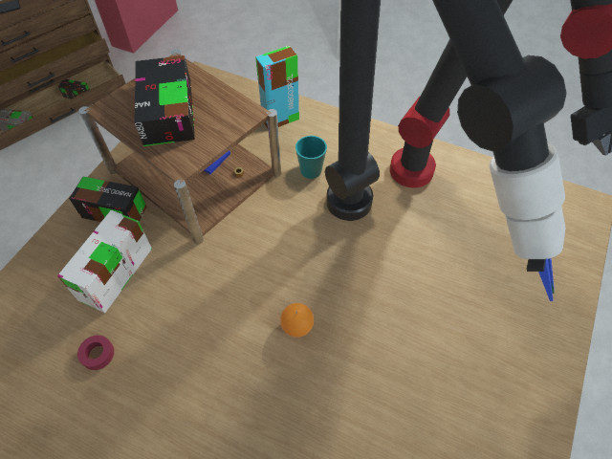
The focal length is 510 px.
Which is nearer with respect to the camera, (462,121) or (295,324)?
(462,121)

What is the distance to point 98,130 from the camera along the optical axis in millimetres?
1071

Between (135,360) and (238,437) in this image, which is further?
(135,360)

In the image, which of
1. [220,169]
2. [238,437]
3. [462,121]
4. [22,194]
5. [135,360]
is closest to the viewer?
[462,121]

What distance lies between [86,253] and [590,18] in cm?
89.2

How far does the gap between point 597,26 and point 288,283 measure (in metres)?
0.66

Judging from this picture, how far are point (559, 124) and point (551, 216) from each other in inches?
89.23

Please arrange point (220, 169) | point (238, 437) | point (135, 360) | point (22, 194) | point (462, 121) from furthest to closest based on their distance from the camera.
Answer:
1. point (22, 194)
2. point (220, 169)
3. point (135, 360)
4. point (238, 437)
5. point (462, 121)

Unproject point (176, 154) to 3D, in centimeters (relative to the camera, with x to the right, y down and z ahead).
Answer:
(-24.2, -14.0, 95.9)

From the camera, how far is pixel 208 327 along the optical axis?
3.161 ft

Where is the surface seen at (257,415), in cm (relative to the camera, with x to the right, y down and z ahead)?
(-8.2, 31.7, 87.3)

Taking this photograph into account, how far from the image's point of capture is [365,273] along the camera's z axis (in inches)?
40.39

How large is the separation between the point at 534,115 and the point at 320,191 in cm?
64.7

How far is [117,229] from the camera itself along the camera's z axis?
96.6 cm

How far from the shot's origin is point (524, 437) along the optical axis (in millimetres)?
850

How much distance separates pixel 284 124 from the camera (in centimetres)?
125.8

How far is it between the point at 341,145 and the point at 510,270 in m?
0.42

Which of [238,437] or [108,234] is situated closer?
[238,437]

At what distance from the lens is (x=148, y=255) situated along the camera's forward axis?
1.05 meters

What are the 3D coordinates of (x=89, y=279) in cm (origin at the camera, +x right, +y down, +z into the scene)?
(-38.3, 8.9, 90.7)

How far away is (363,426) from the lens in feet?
2.83

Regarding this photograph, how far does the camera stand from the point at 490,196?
1.13 metres

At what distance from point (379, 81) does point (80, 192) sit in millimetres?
2043
